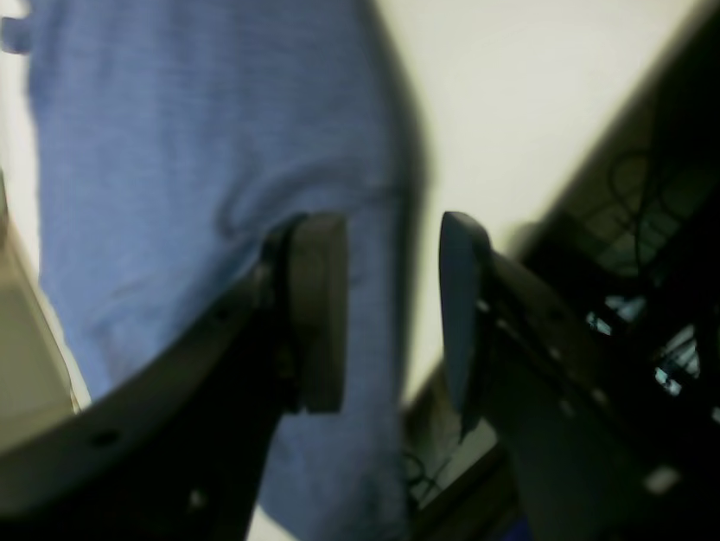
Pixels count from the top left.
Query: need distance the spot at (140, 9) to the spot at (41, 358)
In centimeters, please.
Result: 61.9 cm
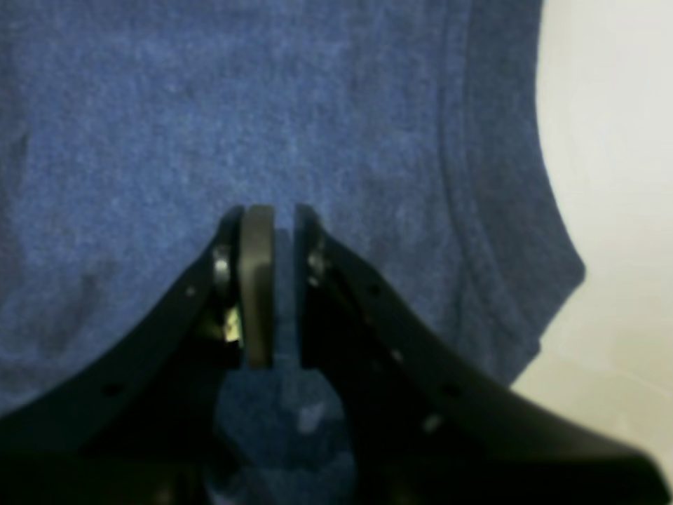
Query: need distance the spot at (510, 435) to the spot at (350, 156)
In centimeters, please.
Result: 9.3 cm
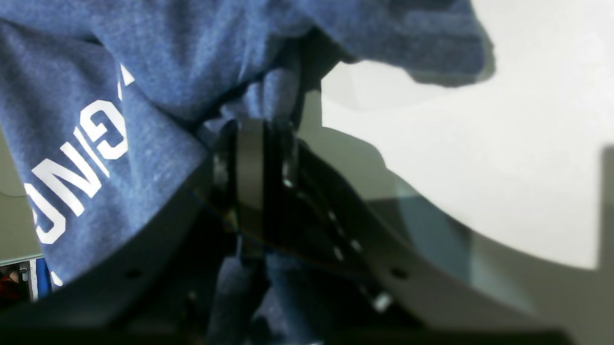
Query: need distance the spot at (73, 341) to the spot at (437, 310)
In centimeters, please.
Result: 5.1 cm
